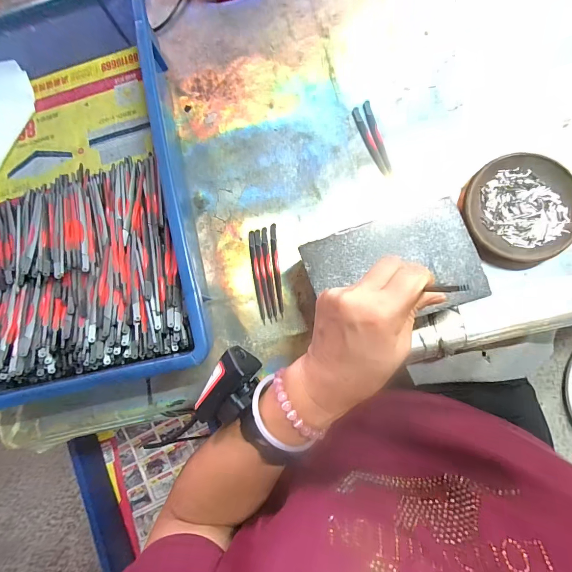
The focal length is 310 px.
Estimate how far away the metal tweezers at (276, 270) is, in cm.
36.1
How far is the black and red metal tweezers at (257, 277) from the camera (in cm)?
36.0
